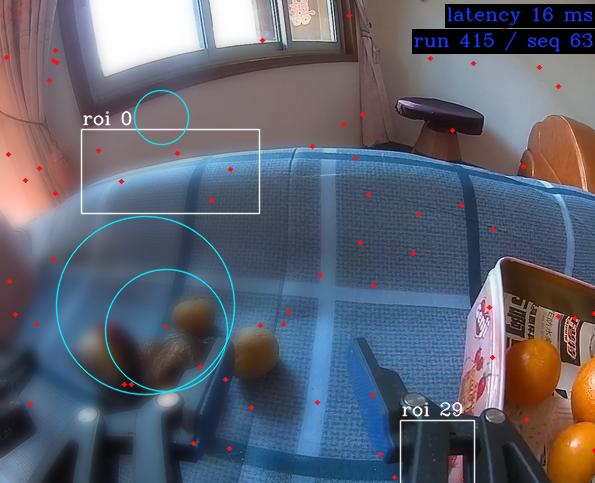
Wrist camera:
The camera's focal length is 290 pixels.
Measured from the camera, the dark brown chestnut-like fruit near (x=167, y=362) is twelve centimetres away.
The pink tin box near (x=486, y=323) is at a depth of twelve centimetres.
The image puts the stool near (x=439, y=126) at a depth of one hundred fifty-three centimetres.
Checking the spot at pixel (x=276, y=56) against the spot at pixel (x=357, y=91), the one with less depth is the spot at pixel (x=276, y=56).
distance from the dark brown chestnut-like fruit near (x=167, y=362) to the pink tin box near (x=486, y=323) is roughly sixteen centimetres
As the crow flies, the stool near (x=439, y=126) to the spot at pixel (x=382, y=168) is one hundred seventy-two centimetres.
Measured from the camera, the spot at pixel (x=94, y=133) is seventy-four centimetres away.
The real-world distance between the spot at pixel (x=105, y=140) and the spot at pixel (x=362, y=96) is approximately one hundred eighty centimetres.
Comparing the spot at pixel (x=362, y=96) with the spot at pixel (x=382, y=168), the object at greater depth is the spot at pixel (x=362, y=96).
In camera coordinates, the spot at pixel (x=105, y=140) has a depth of seventy-eight centimetres.
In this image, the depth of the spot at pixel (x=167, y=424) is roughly six centimetres.
